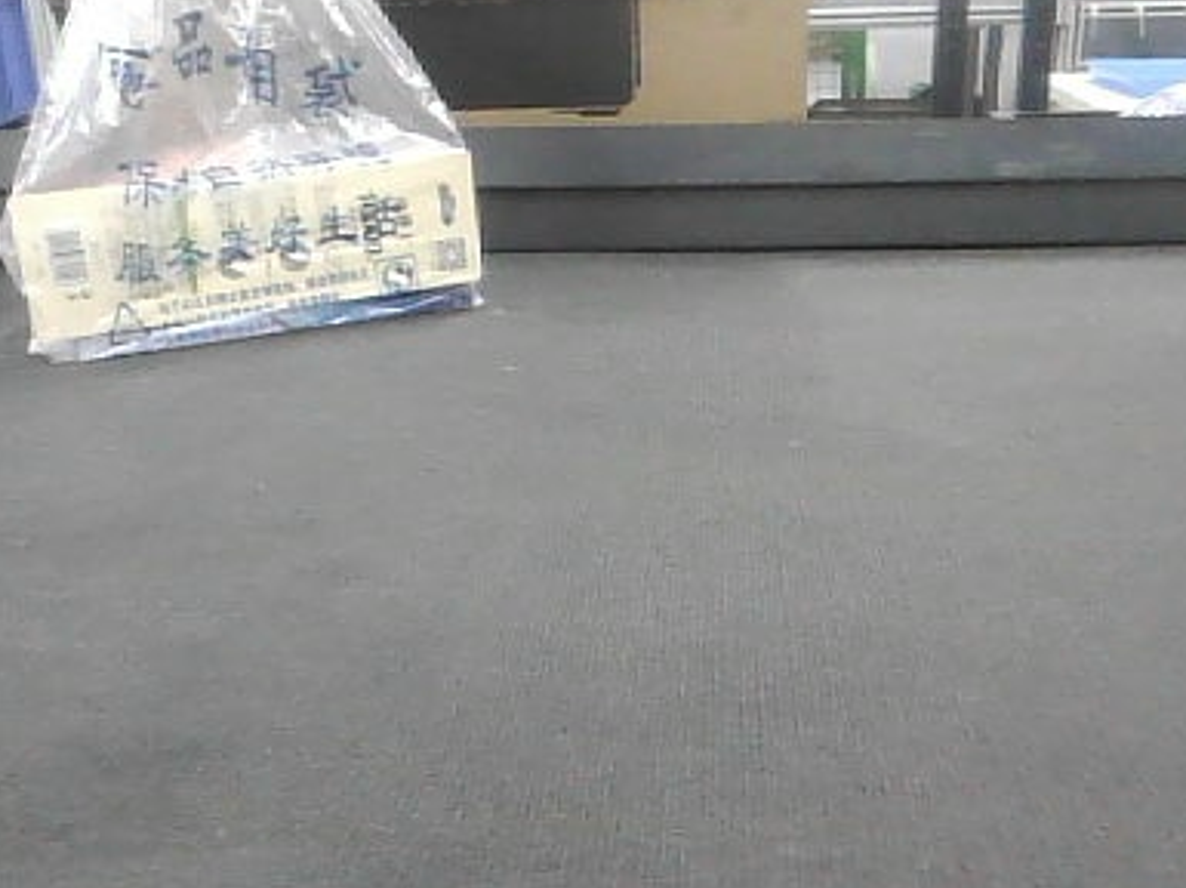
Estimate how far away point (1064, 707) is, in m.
0.407
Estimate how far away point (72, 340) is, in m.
0.770
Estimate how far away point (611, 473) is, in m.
0.600
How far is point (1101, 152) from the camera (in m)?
0.952
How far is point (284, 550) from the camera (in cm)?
52.1
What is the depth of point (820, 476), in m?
0.592
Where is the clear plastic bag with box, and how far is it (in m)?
(192, 171), 0.767 m
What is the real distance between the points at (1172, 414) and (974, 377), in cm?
9.3
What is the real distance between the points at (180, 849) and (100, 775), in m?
0.048
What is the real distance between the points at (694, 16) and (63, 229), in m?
0.439
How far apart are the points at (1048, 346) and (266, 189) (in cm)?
40.8
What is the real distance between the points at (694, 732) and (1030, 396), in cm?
34.7
